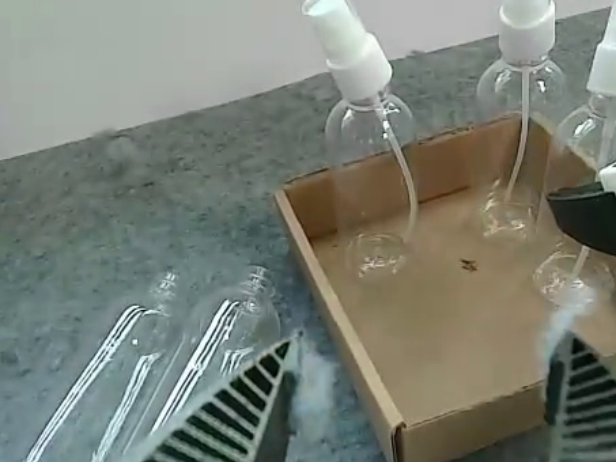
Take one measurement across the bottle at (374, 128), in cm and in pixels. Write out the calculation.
Actual span ~ 4.0 cm
Edge pixels: (326, 136), (414, 122)
Apparent span = sqrt((414 - 326)**2 + (136 - 122)**2) = 89 px
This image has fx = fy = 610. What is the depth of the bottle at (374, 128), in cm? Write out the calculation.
Depth = focal length * actual span / apparent span = 610 * 4.0 / 89 = 27.4 cm
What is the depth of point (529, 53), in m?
0.260
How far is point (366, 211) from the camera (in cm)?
31.0
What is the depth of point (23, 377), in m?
0.303
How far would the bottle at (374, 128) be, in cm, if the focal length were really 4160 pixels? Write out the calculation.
Depth = focal length * actual span / apparent span = 4160 * 4.0 / 89 = 187.0 cm
